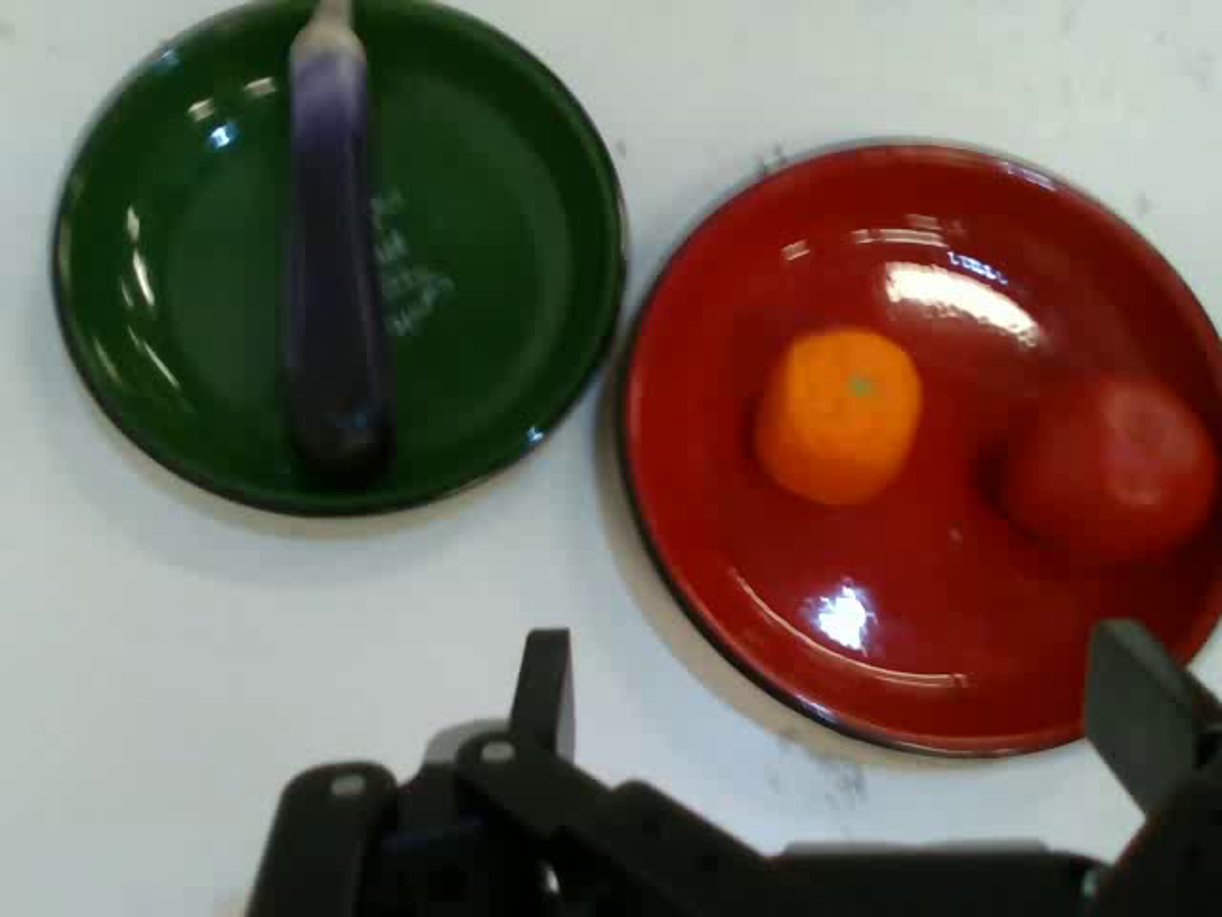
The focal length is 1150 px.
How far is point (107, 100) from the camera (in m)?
0.460
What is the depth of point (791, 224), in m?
0.476
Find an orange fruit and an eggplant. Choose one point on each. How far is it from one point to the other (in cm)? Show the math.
Orange fruit: pixel (841, 413), depth ≈ 42.0 cm
Eggplant: pixel (338, 266), depth ≈ 43.6 cm
Offset across the image ≈ 19.4 cm
Depth offset = 43.6 - 42.0 = 1.6 cm
Straight-line distance = √(offset across the image² + depth offset²) = √(19.4² + 1.6²) = 19.5 cm
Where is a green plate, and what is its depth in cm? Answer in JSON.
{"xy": [516, 325], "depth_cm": 47.1}
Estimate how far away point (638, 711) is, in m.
0.434
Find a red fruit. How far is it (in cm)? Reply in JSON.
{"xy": [1114, 465], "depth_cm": 41.9}
